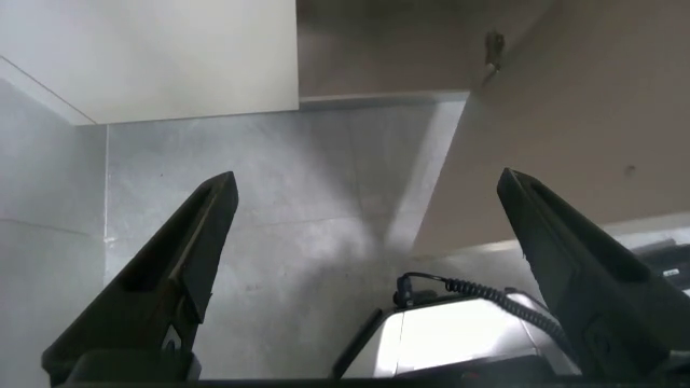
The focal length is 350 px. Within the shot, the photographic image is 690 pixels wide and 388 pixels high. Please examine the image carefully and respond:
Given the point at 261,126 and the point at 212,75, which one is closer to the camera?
the point at 212,75

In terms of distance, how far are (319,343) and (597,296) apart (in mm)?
738

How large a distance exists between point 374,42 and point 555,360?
0.687 m

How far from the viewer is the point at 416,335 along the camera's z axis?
1.759 ft

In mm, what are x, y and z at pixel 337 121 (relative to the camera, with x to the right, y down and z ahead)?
(-9, -184, 843)

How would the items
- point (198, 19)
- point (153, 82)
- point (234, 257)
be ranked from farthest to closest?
point (234, 257) → point (153, 82) → point (198, 19)

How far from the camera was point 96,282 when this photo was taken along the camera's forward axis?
689 millimetres

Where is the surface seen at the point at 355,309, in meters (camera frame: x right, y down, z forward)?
(0.030, 0.247, 0.772)

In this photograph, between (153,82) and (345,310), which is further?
(345,310)

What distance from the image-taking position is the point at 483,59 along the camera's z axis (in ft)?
2.320

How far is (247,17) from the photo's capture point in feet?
1.468

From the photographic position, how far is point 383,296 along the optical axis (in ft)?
2.563

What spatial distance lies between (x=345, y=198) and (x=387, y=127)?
206 mm

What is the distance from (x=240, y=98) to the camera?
0.639m

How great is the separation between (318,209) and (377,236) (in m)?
0.149

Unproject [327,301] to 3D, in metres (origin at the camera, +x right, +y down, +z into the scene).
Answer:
(-0.032, 0.227, 0.771)

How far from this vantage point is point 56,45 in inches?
17.36

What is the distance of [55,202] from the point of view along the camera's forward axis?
588 millimetres

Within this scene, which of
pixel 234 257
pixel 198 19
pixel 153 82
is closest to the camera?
pixel 198 19

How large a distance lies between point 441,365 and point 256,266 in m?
0.424

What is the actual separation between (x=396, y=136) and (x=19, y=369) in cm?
79.7

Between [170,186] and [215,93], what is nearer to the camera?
[215,93]

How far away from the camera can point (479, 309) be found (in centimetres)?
55.3
